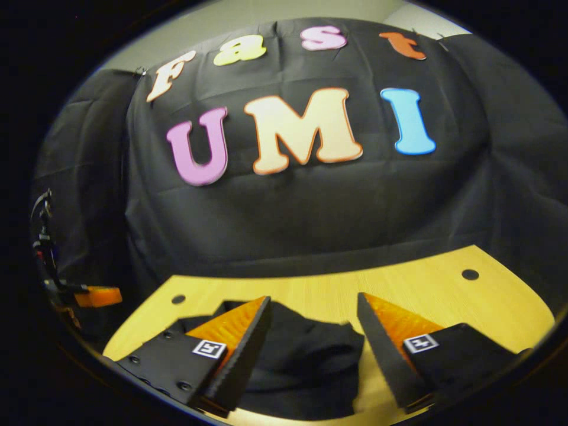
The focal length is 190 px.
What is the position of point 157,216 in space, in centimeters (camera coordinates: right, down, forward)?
(-59.0, -0.1, 76.1)

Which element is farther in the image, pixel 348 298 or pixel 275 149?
pixel 275 149

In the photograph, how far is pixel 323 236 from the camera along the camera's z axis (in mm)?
677

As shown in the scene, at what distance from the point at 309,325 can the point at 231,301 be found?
227 mm

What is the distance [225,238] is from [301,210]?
12.64 inches

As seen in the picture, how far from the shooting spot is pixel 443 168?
1.724 ft

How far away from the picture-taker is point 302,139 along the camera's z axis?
1.998ft

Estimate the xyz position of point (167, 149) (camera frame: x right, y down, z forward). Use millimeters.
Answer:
(-507, -318, 691)

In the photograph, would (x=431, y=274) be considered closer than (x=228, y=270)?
Yes

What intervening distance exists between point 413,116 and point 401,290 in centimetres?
65.3

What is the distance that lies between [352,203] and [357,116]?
0.35 meters

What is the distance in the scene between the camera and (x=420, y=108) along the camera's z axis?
0.49m

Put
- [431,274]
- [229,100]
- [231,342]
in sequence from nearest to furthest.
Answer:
[231,342] → [431,274] → [229,100]

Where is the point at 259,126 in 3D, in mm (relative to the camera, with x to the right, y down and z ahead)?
(-93, -344, 622)

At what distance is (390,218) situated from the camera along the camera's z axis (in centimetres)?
61.9

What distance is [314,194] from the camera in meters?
0.65

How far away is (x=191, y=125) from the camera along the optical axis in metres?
0.66

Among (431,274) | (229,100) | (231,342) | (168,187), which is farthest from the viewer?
(168,187)

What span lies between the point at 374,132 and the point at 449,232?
0.54 m

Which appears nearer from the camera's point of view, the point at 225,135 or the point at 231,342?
the point at 231,342

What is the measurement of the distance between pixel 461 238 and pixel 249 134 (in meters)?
0.98

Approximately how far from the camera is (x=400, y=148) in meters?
0.55

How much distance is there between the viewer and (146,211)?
2.458 ft
